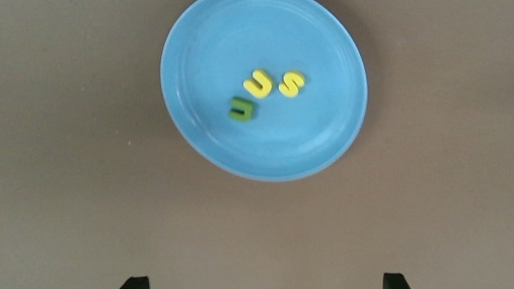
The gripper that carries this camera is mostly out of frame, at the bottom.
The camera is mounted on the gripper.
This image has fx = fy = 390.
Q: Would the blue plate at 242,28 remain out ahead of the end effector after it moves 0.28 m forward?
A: no
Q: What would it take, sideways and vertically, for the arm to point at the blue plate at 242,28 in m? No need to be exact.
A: 0.04 m to the left, 0.14 m up
